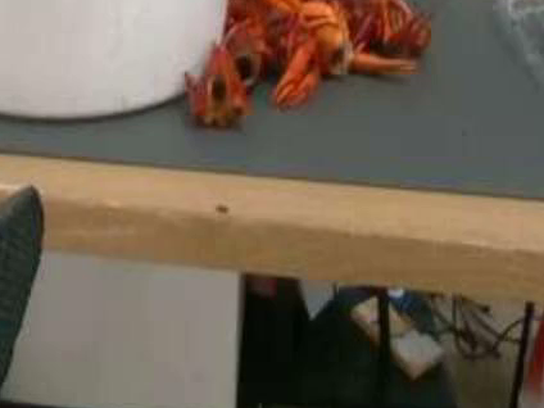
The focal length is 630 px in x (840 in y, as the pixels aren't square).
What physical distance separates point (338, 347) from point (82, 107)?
3.615 ft

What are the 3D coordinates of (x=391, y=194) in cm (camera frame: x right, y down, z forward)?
(5.9, -0.4, 31.1)

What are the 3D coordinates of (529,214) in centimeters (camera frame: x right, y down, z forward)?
(12.4, 0.3, 30.6)

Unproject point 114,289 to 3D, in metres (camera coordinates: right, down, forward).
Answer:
(-0.279, 0.113, 1.116)

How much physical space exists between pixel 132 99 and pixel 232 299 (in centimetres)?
78.4

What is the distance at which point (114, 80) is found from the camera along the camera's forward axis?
0.33m

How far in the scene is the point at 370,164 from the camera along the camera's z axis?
0.33 meters

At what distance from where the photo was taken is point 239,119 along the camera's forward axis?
35.9 cm

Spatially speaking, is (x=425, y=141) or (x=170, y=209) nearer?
(x=170, y=209)

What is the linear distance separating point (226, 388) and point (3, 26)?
93.4 centimetres

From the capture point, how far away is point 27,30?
1.007 ft

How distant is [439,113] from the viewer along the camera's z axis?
39.1 cm

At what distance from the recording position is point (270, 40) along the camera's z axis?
40.4cm

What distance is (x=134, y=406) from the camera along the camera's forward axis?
1.21 meters

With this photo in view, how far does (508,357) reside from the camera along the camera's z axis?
1.51 meters

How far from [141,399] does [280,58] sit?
2.971 feet

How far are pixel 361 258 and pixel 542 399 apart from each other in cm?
99.2

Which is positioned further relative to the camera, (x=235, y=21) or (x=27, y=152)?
(x=235, y=21)

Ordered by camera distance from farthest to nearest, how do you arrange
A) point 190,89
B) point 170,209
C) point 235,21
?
point 235,21 → point 190,89 → point 170,209

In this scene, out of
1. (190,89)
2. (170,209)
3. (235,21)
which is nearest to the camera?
(170,209)

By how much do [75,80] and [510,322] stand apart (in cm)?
148.1

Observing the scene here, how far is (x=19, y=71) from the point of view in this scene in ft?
1.05

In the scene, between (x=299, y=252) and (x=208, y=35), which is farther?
(x=208, y=35)
